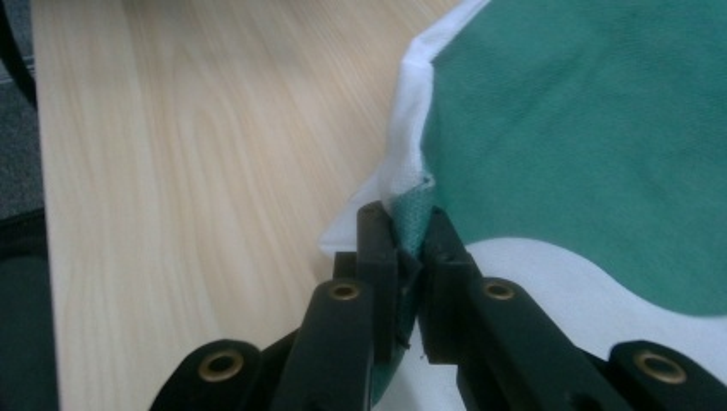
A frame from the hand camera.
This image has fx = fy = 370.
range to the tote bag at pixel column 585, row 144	0.186 m
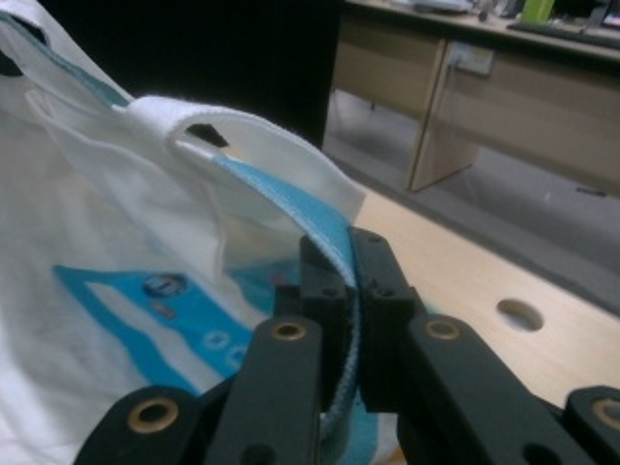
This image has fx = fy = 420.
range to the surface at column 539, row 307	0.487 m
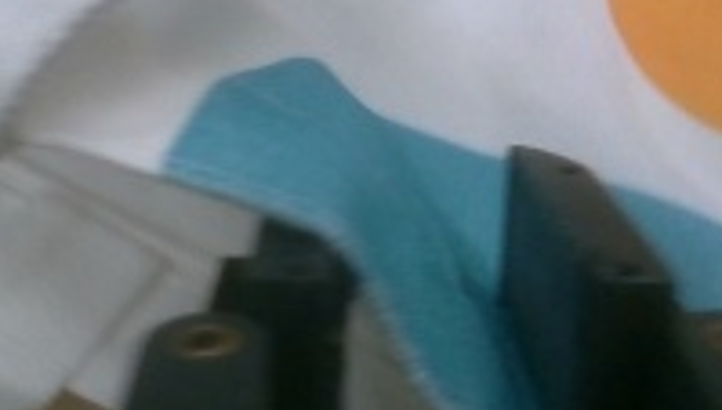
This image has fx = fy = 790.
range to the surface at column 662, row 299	0.074 m
